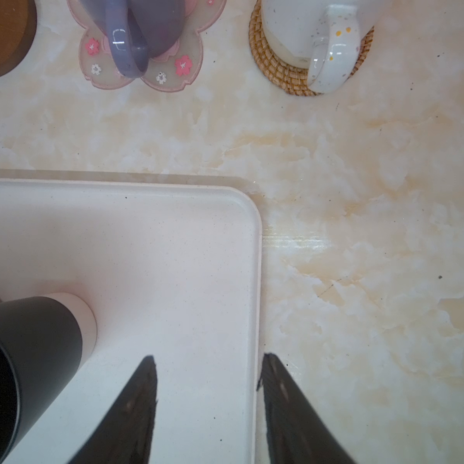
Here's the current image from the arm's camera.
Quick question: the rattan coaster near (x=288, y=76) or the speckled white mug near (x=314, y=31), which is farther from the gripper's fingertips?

the rattan coaster

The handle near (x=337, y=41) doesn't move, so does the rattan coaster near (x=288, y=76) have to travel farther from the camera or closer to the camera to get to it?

closer

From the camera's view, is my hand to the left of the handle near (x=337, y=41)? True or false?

true

